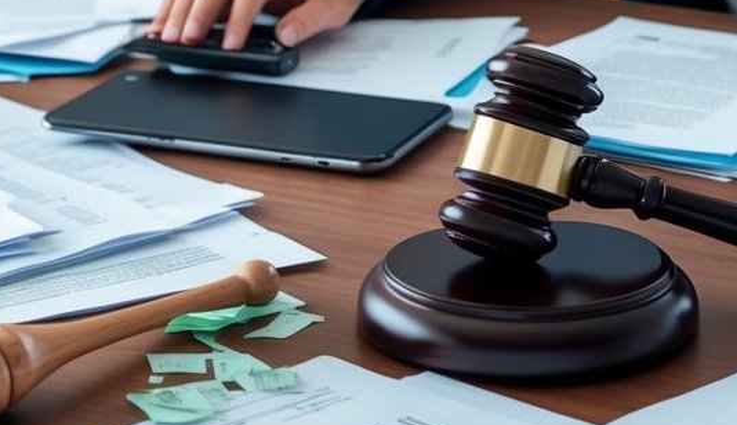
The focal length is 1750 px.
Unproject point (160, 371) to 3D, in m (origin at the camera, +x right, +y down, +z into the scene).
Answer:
(-0.10, 0.08, 0.88)

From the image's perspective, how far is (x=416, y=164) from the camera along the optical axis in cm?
119

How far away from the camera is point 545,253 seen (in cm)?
90

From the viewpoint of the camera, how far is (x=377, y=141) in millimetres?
1195

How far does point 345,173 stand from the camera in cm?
118

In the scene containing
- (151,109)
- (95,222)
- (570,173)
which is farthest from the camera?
(151,109)

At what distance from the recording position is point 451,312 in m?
0.87

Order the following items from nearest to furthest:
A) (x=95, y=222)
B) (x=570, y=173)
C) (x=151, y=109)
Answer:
1. (x=570, y=173)
2. (x=95, y=222)
3. (x=151, y=109)

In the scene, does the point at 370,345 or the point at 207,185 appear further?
the point at 207,185

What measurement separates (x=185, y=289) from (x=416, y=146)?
0.30 metres

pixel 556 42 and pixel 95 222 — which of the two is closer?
pixel 95 222

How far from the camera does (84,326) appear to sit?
86cm

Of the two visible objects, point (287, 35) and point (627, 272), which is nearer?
point (627, 272)

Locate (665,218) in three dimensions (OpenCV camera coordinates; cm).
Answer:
(16, 0, 96)

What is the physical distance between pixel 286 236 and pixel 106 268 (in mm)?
117

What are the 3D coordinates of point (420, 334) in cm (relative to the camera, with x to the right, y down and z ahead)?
(3, 6, 87)

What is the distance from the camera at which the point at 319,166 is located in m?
1.19

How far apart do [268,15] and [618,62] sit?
306mm

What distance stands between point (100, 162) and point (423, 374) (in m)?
0.40

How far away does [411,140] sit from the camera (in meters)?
1.21

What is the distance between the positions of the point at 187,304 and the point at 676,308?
0.25 metres

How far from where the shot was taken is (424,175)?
3.85ft

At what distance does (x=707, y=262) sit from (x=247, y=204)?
0.29 meters
